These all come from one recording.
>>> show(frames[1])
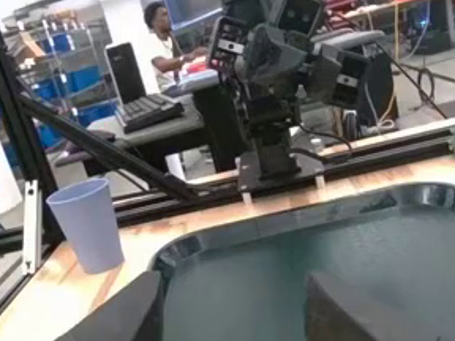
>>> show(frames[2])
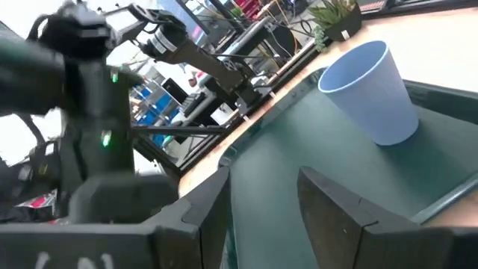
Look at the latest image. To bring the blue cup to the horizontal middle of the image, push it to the left.
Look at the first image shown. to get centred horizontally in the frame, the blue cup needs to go right.
